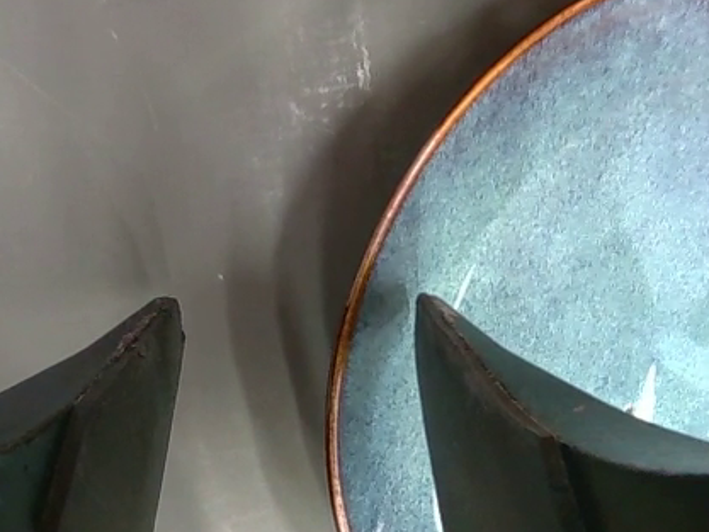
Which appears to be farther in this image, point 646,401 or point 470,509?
point 646,401

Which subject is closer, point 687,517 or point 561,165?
point 687,517

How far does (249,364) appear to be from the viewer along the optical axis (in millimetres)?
166

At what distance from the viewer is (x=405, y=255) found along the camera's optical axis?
0.15m

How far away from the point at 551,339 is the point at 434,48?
8.4cm

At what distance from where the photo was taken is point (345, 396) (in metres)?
0.15

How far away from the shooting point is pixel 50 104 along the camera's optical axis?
0.13 metres

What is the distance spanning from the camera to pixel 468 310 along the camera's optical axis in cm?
17.1

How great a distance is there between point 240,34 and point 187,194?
3.8 cm

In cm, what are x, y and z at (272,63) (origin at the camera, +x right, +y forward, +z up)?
(-1.9, 14.8, 4.6)

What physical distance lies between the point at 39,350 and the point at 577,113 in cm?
13.8

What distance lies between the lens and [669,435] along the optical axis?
80 mm

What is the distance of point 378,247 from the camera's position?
0.14 m

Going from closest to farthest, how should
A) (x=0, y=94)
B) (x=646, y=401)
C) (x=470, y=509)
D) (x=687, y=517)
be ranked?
(x=687, y=517) < (x=470, y=509) < (x=0, y=94) < (x=646, y=401)

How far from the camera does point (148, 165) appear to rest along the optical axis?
0.473 ft

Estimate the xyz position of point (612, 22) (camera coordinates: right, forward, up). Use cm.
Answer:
(5.8, 15.2, 5.5)

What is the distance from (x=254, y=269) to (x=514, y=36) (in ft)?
0.29

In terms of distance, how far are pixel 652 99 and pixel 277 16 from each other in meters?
0.10

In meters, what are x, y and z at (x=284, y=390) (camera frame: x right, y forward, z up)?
(-0.018, 0.171, -0.032)

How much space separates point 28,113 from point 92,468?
82 mm

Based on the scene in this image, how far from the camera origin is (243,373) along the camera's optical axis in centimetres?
16.6

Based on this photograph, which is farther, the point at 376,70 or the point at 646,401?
the point at 646,401

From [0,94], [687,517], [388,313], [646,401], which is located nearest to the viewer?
[687,517]
